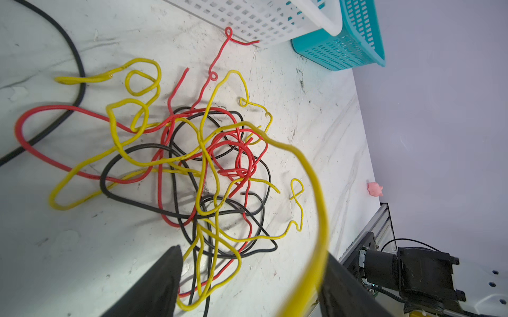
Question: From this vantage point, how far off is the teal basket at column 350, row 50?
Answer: 329 millimeters

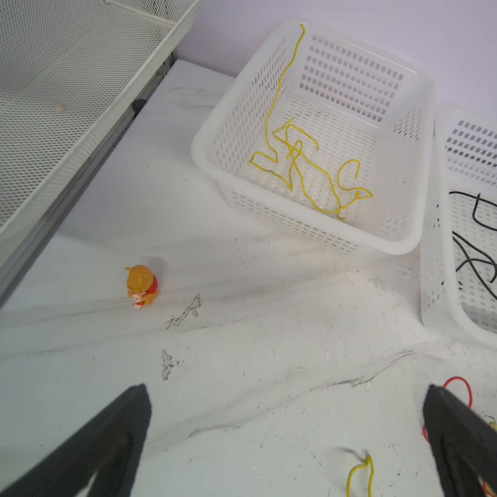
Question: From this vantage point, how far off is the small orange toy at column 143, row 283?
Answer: 289 millimeters

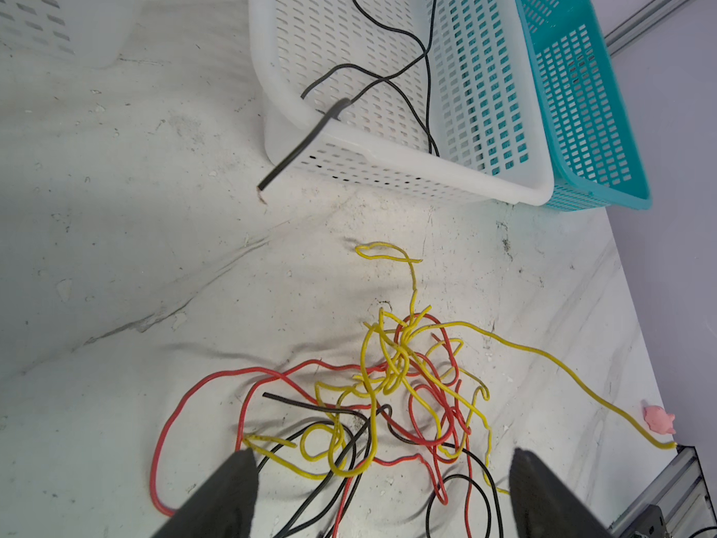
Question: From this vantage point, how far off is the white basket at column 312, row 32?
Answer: 322 millimeters

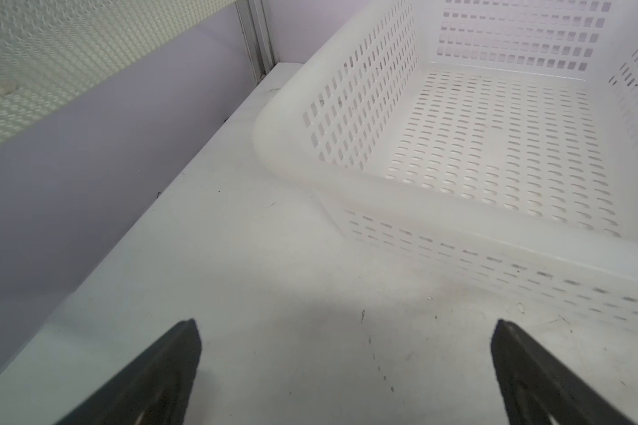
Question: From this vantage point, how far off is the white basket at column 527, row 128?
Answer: 285 millimeters

